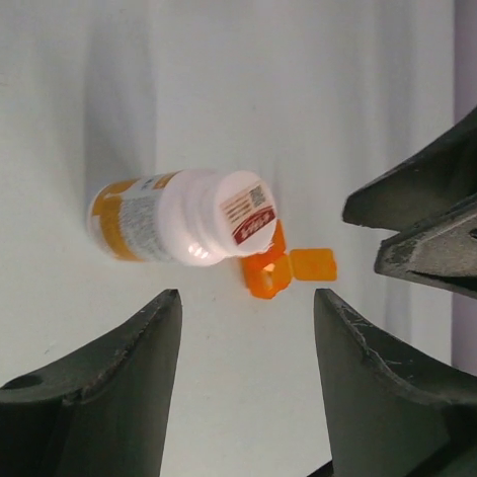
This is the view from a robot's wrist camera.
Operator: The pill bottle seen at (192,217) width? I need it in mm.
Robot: Around 44 mm across.
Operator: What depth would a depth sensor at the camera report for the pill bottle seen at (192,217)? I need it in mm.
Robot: Roughly 196 mm from the viewpoint.
